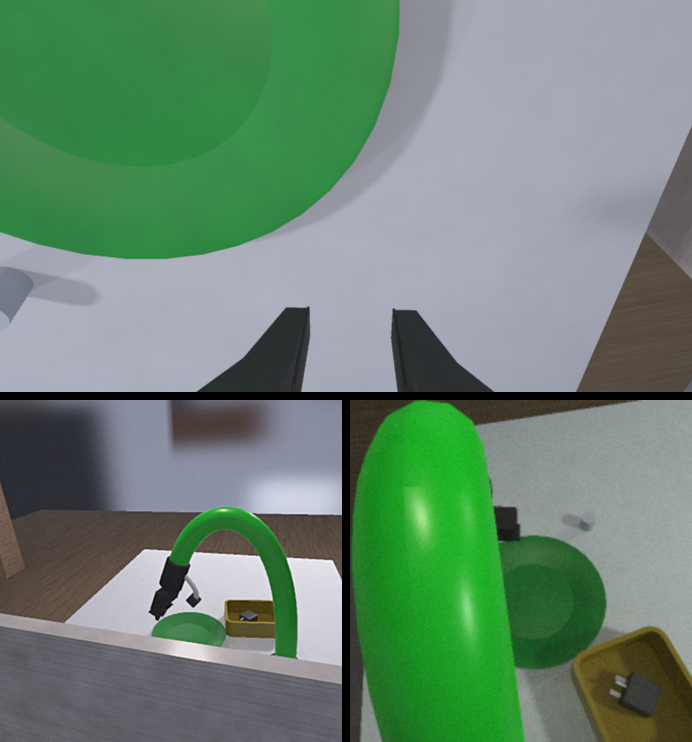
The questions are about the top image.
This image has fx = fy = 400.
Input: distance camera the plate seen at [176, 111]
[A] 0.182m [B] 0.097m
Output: [A]
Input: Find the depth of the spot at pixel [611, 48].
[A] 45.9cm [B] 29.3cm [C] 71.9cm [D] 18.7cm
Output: [D]
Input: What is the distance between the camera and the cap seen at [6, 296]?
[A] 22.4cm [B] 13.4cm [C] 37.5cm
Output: [A]
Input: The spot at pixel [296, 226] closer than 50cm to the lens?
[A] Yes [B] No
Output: [A]
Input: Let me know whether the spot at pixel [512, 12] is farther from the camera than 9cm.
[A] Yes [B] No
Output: [A]
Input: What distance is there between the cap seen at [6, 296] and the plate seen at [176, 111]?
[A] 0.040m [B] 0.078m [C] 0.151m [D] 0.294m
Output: [C]
